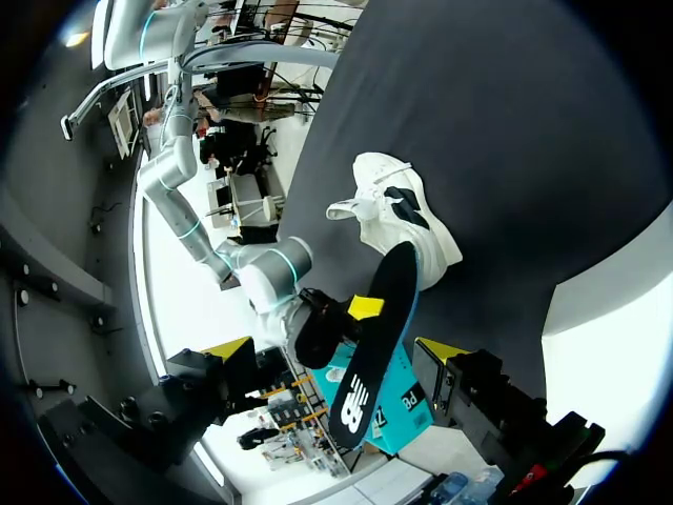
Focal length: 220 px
the point at [276, 166] depth beyond the point at [224, 388] (centimetres)	315.3
foreground pick, the point at [518, 199] vs the point at [511, 323]	point at [518, 199]
sensor-to-point at [355, 125] distance (centimetres)	45.4
spatial distance the point at [511, 323] to the point at [409, 426] (centimetres)	37.7
shallower of the point at [409, 426] and the point at [279, 444]	point at [409, 426]
